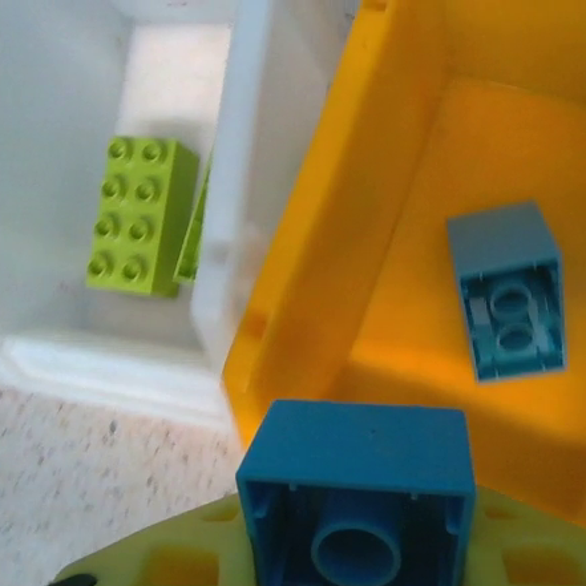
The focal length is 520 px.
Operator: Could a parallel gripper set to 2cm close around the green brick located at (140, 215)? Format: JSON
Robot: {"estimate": false}
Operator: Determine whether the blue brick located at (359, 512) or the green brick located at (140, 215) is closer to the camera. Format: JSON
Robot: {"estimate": "blue brick"}
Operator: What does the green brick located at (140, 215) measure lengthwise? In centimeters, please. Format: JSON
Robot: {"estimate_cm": 6}
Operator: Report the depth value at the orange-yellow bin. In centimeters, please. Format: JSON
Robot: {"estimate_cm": 13}
